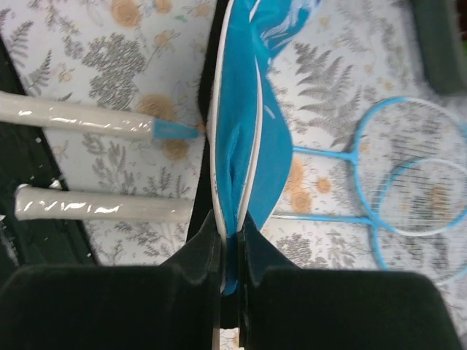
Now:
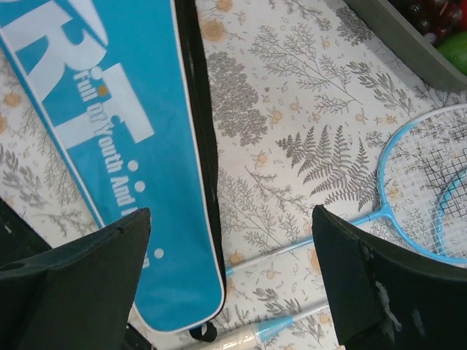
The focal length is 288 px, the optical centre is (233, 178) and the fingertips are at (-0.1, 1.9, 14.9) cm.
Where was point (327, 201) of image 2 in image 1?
[311, 123]
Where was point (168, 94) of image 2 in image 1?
out of view
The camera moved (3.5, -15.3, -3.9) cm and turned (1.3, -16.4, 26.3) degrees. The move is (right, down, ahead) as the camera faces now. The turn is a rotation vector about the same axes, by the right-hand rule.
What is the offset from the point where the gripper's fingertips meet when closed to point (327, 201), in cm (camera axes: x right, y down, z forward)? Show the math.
Same point in image 1: (311, 123)
Lens distortion: small
Corrected for the turn = (311, 123) rotated by (-1.3, 16.4, -26.3) degrees = (369, 72)
Disparity in y = 72 - 201 = -129 px
Pixels from centre = 72 - 178 = -106 px
Depth = (focal length × move down - pixels from centre × move ahead) / disparity = (288 × (-15.3) - (-106) × (-3.9)) / (-129) = (-4406.4 - 413.4) / (-129) = -4819.8 / (-129) = 37.4 cm
Right of the camera = (x - centre x) × depth / focal length = (327 - 233) × 37.4 / 288 = 12.2 cm
Down from the camera = (y - centre y) × depth / focal length = (201 - 178) × 37.4 / 288 = 3.0 cm
Offset = (right, down, depth) - fingertips = (12.2, 3.0, 37.4) - (-0.1, 1.9, 14.9) = (12.3, 1.1, 22.5) cm
Would the fingertips close on that exact spot? no
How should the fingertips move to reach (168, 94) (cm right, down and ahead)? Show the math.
Same point in image 1: out of view, so can't triangulate
Depth ≈ 30.2 cm
Right of the camera = (x - centre x) × depth / focal length = (168 - 233) × 30.2 / 288 = -6.8 cm
Down from the camera = (y - centre y) × depth / focal length = (94 - 178) × 30.2 / 288 = -8.8 cm
Offset = (right, down, depth) - fingertips = (-6.8, -8.8, 30.2) - (-0.1, 1.9, 14.9) = (-6.7, -10.7, 15.3) cm
Would the fingertips close on that exact spot? no
